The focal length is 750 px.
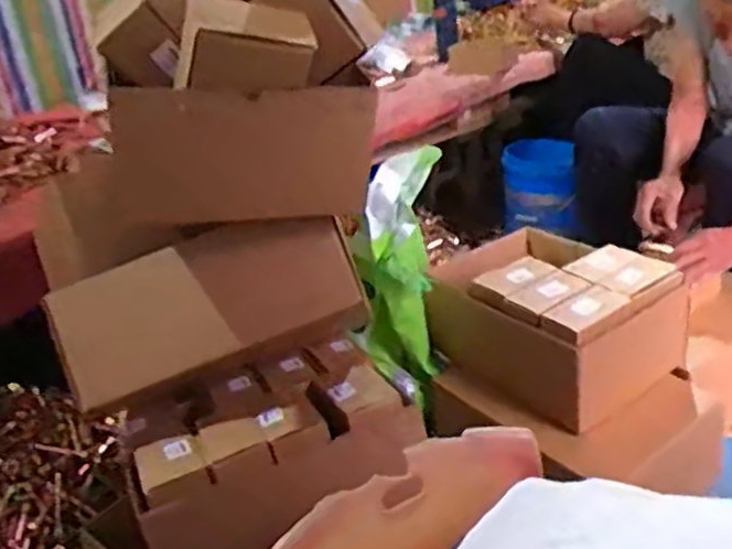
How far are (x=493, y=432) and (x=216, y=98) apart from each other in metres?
0.461

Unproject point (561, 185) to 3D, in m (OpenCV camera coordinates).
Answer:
(0.498, -0.226, 1.892)

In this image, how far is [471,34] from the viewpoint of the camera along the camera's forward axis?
6.776 feet

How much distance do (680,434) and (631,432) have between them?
0.229 ft

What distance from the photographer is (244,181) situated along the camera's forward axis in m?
1.094

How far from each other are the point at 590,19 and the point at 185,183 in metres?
1.309

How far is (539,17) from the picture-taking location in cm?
221.1

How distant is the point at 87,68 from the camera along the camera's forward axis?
1.990m

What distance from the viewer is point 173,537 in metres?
0.891

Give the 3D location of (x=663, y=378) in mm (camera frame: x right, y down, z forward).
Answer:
(479, 168, 1190)

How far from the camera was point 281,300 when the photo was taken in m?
0.973

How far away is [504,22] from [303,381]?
1.720m

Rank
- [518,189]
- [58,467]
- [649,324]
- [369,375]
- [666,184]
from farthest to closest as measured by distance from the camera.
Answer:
[518,189], [666,184], [58,467], [649,324], [369,375]

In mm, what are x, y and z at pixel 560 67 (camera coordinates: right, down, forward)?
(535, -569, 2046)

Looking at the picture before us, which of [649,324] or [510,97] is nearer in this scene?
[649,324]

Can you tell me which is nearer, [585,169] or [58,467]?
[58,467]

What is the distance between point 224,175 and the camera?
106.4cm

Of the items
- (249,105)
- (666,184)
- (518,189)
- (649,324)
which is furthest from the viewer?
(518,189)

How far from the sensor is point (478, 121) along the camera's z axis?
6.677 ft

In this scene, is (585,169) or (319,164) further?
(585,169)

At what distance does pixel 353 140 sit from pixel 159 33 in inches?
12.34

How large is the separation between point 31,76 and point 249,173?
4.808 feet

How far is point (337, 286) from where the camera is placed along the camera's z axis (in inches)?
37.20
